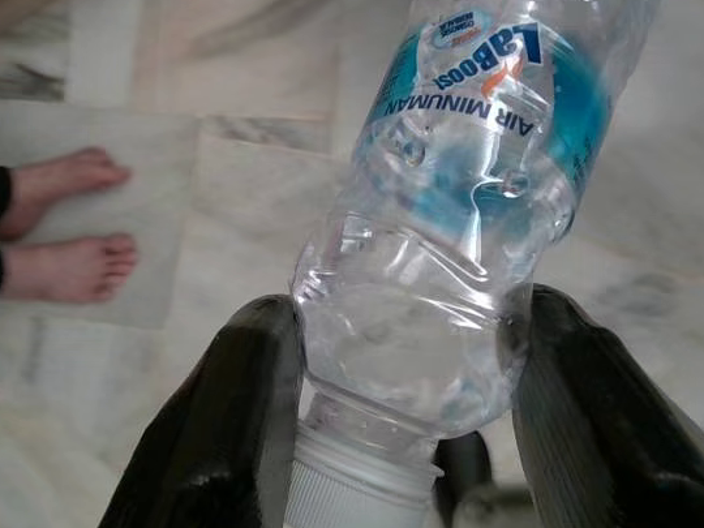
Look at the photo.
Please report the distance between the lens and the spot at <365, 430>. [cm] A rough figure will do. The depth is 9 cm.
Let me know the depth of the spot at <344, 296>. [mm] That's 97 mm.
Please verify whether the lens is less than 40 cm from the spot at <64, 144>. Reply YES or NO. NO
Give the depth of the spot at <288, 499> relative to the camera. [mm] Maybe 92 mm.
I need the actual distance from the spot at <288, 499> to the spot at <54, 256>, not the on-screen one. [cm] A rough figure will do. Approximately 78 cm.
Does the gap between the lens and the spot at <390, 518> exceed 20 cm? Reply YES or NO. NO
